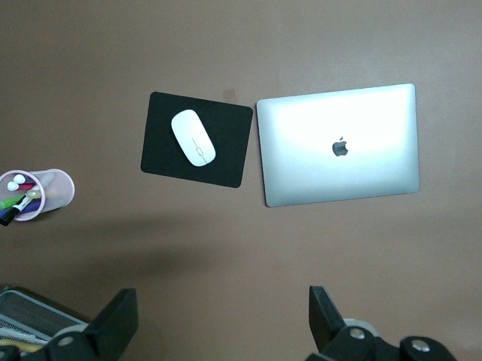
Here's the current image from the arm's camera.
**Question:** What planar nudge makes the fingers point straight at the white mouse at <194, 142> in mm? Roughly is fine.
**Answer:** 83 millimetres to the left and 106 millimetres up.

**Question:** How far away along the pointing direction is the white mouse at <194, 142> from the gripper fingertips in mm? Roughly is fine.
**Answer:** ~402 millimetres.

